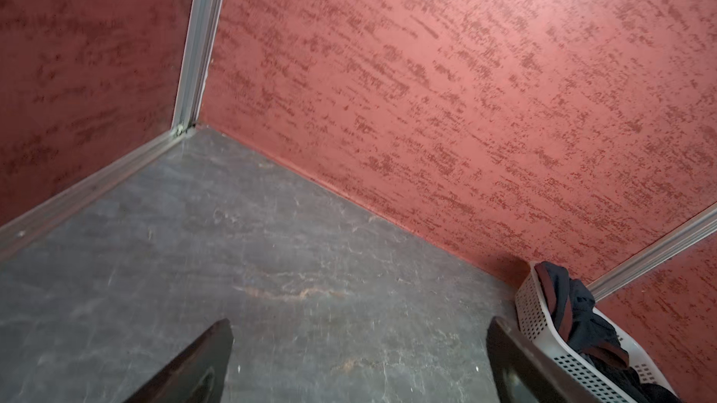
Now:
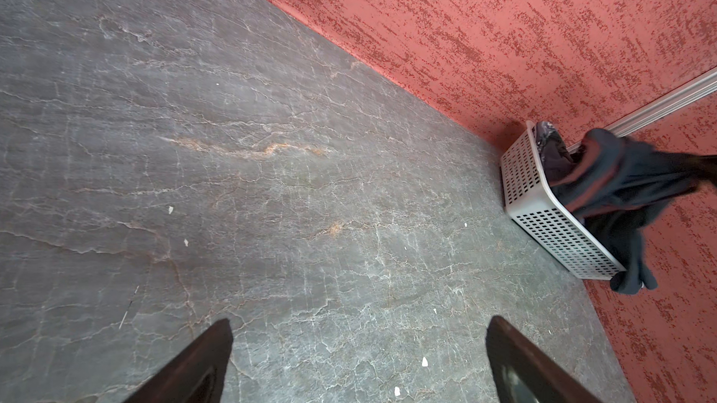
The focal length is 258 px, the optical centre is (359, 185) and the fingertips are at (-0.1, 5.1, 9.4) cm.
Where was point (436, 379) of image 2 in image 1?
out of view
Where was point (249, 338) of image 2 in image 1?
out of view
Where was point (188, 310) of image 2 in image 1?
out of view
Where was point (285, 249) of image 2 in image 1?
[305, 381]
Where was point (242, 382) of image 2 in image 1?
out of view
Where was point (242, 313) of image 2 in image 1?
out of view
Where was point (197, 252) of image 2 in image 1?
[245, 378]
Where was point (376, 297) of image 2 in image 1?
out of view
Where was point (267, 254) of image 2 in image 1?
[292, 384]
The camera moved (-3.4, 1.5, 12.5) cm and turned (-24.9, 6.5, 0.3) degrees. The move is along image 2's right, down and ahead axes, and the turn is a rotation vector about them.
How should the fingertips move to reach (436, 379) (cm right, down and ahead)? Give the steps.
Same point in image 1: out of view, so can't triangulate
Depth ≈ 28.4 cm
Right of the camera ≈ 8.5 cm
Down from the camera ≈ 20.1 cm
Offset = (right, down, depth) − fingertips = (8.5, 20.1, 28.4) − (-0.1, 5.1, 9.4) = (8.6, 15.0, 19.0) cm
Between the fingers? no
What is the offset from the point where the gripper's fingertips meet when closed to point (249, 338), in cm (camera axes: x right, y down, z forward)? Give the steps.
Same point in image 1: out of view, so can't triangulate
Depth ≈ 20.4 cm
Right of the camera ≈ -8.7 cm
Down from the camera ≈ 11.4 cm
Offset = (right, down, depth) − fingertips = (-8.7, 11.4, 20.4) − (-0.1, 5.1, 9.4) = (-8.6, 6.3, 11.0) cm
Between the fingers? no
